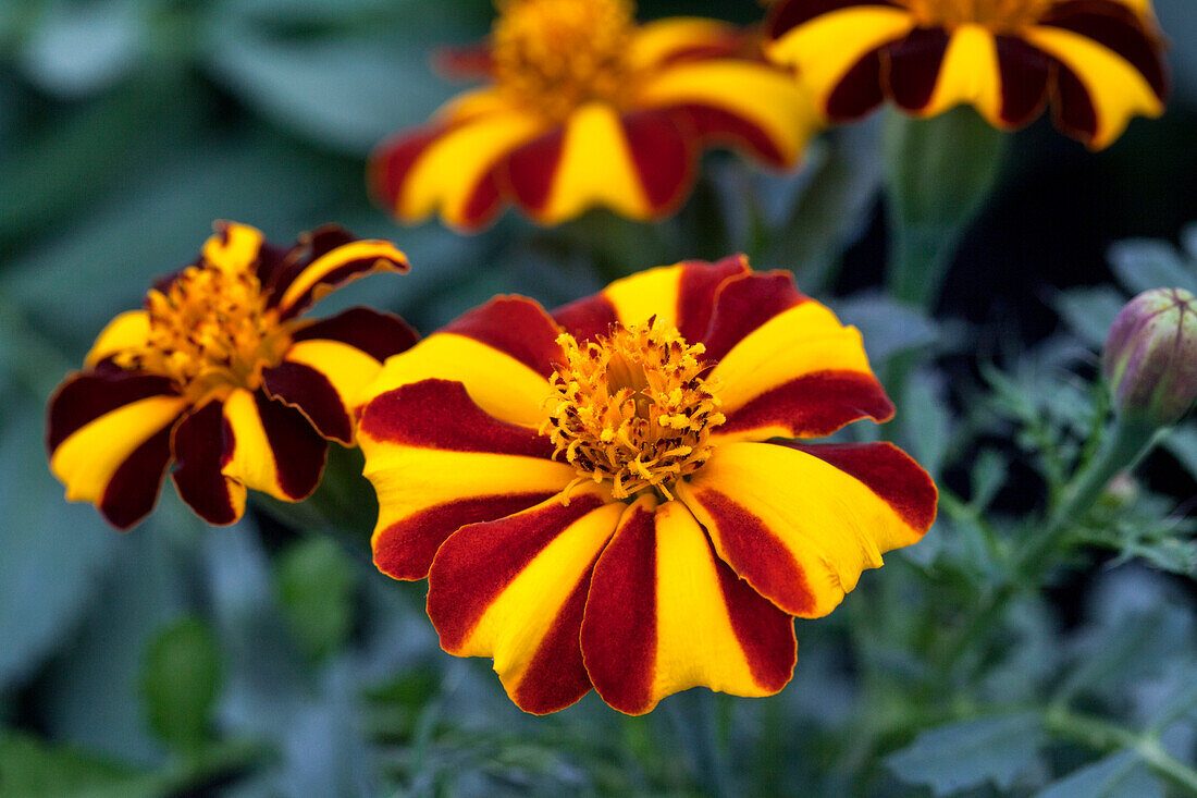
Input: Can you tell how far the flower disc florets located at 632,408 is from the camera?
Output: roughly 5.2 inches
Input: More than 10 inches between the camera and the green stem located at 1057,525?
Output: no
Input: Estimate depth: the red and yellow striped petal located at 810,516.
Output: roughly 4.8 inches
Input: Please tell me the depth of the spot at pixel 315,625 as seen from the camera.
Output: roughly 7.3 inches
Input: the camera and the spot at pixel 773,389 more than 9.3 inches apart?
Output: no
Input: i need the depth for the spot at pixel 853,462
Output: roughly 5.0 inches
